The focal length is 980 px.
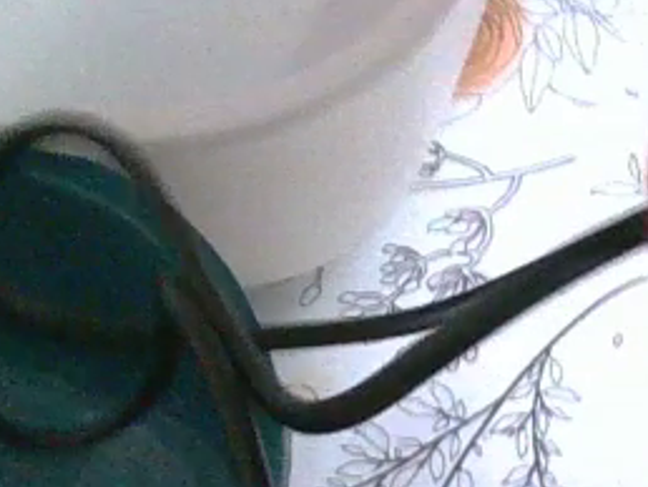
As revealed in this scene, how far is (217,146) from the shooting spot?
15.2 cm

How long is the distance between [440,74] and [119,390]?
9.6 cm

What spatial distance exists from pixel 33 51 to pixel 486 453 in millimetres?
138

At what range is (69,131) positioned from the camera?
0.471ft

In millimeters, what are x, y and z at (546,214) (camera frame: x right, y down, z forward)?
(47, -6, 205)

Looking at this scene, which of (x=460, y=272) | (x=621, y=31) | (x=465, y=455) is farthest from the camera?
(x=621, y=31)

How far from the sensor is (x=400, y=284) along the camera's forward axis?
201 millimetres

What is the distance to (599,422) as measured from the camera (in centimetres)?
18.0

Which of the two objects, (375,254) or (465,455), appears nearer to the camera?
(465,455)

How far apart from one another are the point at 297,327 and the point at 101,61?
0.084 meters

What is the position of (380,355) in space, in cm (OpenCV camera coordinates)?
(1.1, 2.2, 19.3)

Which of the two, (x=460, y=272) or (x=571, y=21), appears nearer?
(x=460, y=272)

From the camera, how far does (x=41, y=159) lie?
15.1 cm

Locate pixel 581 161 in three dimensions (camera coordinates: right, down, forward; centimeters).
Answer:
(5.6, -1.8, 21.0)

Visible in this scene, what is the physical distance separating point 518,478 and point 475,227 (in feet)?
0.181

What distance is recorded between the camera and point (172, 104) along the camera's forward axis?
0.749ft

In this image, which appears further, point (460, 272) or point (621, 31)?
point (621, 31)

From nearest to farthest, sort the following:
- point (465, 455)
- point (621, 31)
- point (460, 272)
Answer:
1. point (465, 455)
2. point (460, 272)
3. point (621, 31)

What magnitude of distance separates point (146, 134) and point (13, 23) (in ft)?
0.368

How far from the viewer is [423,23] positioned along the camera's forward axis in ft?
0.743

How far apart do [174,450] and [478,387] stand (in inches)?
2.30

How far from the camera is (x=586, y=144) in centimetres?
21.2

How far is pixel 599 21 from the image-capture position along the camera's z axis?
0.229m
